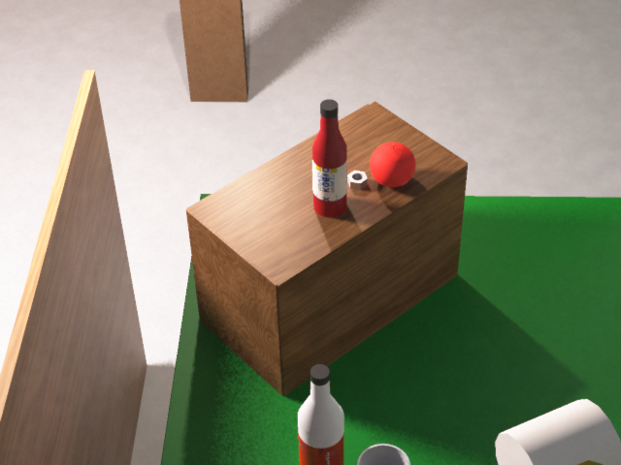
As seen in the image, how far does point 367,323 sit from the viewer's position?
2.313 meters

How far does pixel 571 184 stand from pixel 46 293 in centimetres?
193.0

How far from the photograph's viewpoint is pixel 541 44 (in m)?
4.058

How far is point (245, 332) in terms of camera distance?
2.238 meters

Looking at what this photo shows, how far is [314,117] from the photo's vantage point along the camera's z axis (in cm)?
380.1

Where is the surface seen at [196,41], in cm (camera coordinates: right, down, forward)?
(-34.9, -58.6, 370.1)

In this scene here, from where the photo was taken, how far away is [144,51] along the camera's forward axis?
4.070 meters

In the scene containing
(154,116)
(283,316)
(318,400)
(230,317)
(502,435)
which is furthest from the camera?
(154,116)

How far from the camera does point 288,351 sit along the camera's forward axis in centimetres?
217.3

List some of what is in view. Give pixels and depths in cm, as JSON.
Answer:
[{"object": "bottle", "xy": [321, 423], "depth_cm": 194.7}]

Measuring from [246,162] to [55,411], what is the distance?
161.3 cm

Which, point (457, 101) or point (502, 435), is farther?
point (457, 101)

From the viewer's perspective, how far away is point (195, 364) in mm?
2306

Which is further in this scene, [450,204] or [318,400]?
[450,204]

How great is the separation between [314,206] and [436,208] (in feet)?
0.809

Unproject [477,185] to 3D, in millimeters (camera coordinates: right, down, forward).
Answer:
(492, -138, 3559)

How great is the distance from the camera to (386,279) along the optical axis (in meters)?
2.274

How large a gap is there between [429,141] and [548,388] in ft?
1.686
